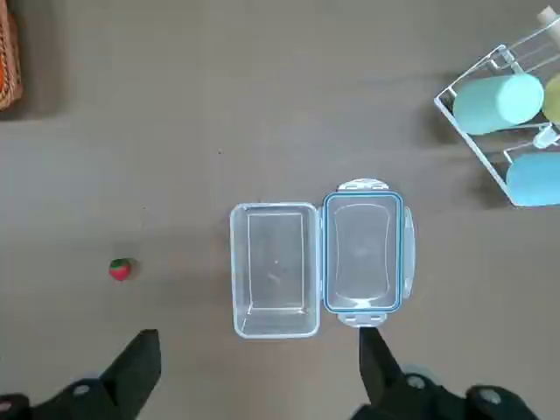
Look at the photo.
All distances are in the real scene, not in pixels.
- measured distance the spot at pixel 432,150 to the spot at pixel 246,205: 31.6 cm.
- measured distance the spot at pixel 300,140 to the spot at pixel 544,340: 53.8 cm.
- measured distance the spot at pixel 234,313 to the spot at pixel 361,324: 21.4 cm.
